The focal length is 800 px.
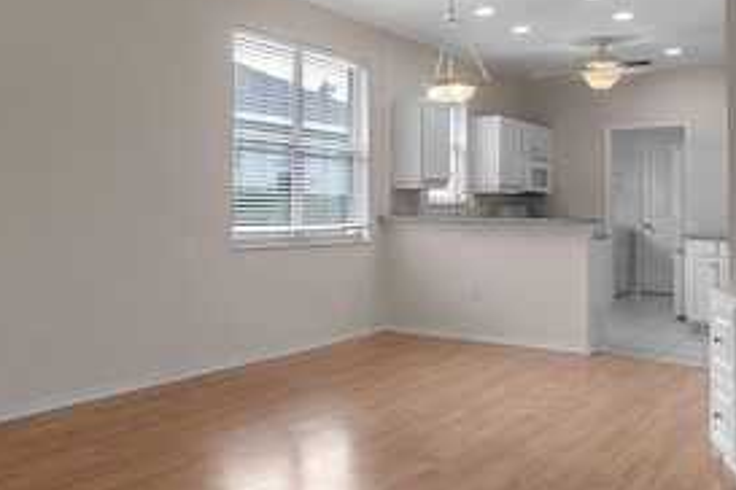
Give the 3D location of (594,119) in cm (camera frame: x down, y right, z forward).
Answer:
(-168, 288, 1097)

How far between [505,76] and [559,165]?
146 centimetres

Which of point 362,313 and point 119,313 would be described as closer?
point 119,313

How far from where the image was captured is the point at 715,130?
1021cm

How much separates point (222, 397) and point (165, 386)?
1.50 ft

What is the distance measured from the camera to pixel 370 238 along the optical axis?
7513mm

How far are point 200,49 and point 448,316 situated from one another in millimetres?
3476

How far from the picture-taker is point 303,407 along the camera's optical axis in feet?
15.8

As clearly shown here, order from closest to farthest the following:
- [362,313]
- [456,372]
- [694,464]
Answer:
[694,464] < [456,372] < [362,313]

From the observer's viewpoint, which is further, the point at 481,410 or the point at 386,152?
the point at 386,152

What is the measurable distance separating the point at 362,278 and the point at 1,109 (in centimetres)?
398

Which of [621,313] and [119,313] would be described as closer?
[119,313]

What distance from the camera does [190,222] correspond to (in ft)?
17.8

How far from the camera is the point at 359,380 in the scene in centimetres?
561

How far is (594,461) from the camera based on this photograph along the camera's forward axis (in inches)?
160

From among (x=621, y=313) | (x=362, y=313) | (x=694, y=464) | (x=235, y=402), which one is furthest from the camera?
(x=621, y=313)

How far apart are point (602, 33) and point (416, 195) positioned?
249cm

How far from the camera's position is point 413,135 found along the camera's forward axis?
25.7 feet

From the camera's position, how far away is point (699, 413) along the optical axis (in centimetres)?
509

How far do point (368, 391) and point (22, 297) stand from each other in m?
2.27

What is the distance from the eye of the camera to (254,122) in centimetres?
607

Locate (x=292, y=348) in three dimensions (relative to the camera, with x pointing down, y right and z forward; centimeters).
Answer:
(83, -65, 652)

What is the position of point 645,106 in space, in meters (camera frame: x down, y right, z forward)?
(-1.80, 3.43, 10.68)
